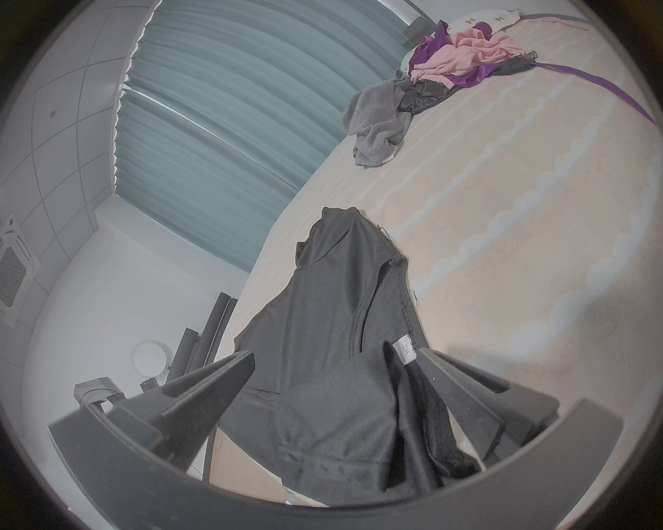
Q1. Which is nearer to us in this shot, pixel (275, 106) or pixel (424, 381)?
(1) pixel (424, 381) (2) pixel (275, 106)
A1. (1)

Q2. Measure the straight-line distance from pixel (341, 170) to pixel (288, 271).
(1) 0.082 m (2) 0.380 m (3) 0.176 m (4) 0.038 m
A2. (2)

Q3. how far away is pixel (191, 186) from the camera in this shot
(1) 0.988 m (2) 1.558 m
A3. (2)

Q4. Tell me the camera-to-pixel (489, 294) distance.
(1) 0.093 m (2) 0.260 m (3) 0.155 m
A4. (1)

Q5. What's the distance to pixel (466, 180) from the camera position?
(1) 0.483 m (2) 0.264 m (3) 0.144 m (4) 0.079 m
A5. (3)

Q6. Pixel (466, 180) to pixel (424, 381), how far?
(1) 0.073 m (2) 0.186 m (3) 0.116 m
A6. (2)

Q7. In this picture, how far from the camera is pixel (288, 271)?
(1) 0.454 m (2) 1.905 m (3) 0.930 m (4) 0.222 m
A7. (1)

